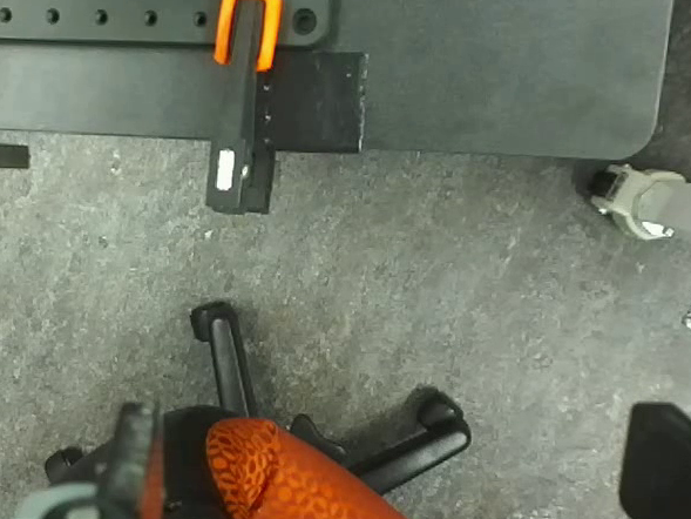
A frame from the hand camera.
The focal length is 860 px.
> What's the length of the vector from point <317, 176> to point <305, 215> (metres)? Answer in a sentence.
As the crow flies, point <317, 176> to point <305, 215> is 0.05 m.
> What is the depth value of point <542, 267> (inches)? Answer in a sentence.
Looking through the camera, point <542, 267> is about 46 in away.
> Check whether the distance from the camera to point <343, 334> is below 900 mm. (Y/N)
N.
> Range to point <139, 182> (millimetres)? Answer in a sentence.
Point <139, 182> is at a depth of 1204 mm.
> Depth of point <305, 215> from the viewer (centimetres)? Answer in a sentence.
The depth of point <305, 215> is 120 cm.
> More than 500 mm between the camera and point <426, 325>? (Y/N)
Y.
